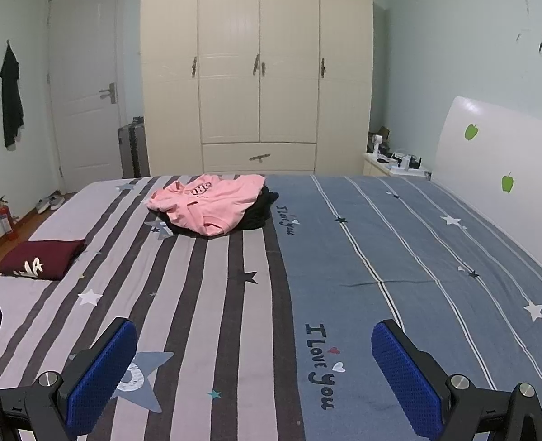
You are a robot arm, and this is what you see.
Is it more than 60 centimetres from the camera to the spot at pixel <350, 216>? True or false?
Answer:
true
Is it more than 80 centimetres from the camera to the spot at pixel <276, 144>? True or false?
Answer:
true
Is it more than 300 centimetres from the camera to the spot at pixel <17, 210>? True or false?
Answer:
false
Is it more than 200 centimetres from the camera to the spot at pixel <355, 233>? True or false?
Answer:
false
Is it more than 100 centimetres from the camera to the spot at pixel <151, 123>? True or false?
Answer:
true
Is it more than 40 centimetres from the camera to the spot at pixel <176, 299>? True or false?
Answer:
true
